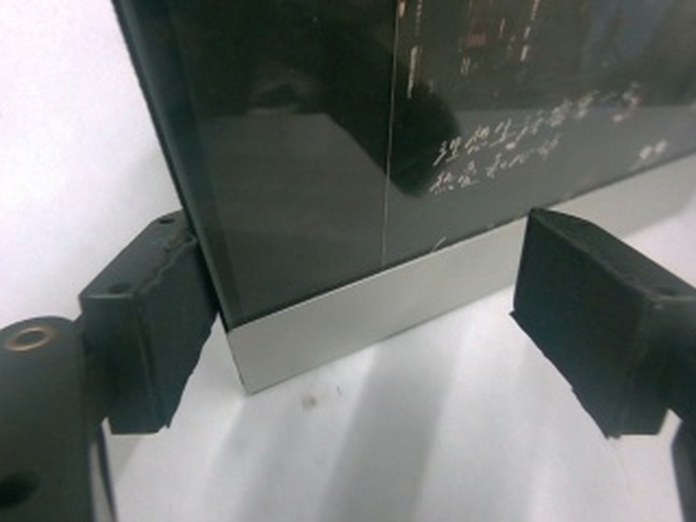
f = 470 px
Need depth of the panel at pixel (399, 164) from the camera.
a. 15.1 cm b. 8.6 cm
b
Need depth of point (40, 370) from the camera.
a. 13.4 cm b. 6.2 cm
b
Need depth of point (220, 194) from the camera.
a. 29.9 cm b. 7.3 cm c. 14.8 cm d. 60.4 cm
b
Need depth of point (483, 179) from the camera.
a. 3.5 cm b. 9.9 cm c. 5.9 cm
b
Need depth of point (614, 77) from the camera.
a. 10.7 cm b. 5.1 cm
a
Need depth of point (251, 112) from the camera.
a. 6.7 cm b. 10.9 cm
a
